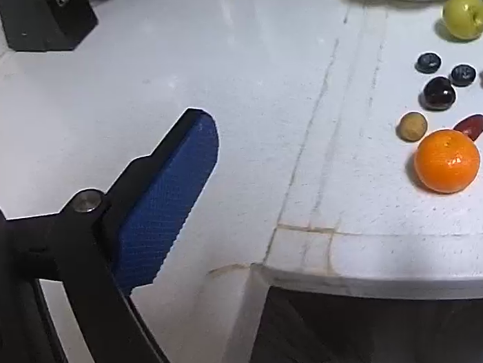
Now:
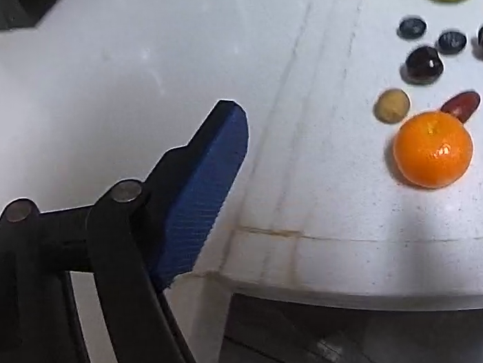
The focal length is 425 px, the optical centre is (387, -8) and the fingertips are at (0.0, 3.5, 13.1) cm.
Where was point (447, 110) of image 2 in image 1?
[459, 130]
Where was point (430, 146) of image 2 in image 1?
[445, 156]
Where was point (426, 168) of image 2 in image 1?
[442, 175]
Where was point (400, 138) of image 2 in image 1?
[419, 152]
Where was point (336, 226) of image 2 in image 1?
[365, 224]
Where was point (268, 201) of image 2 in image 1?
[306, 204]
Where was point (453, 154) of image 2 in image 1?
[465, 164]
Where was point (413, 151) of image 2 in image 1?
[430, 161]
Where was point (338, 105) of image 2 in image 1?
[365, 126]
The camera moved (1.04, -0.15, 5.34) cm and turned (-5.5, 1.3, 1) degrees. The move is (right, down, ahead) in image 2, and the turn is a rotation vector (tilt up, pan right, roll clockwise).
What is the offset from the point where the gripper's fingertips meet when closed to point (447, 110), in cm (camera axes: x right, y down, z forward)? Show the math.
Match in image 1: (459, 130)
Lens distortion: too large to triangulate
Estimated depth ≈ 26.1 cm
Right of the camera ≈ 3.8 cm
Down from the camera ≈ 7.5 cm
Offset = (right, down, depth) - fingertips = (3.8, 7.5, 26.1) - (0.0, 3.5, 13.1) = (3.8, 4.0, 13.0) cm
Between the fingers? no
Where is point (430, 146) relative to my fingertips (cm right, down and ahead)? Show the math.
Match in image 1: (445, 156)
Lens distortion: too large to triangulate
Estimated depth ≈ 21.6 cm
Right of the camera ≈ 2.3 cm
Down from the camera ≈ 8.2 cm
Offset = (right, down, depth) - fingertips = (2.3, 8.2, 21.6) - (0.0, 3.5, 13.1) = (2.3, 4.7, 8.5) cm
Between the fingers? no
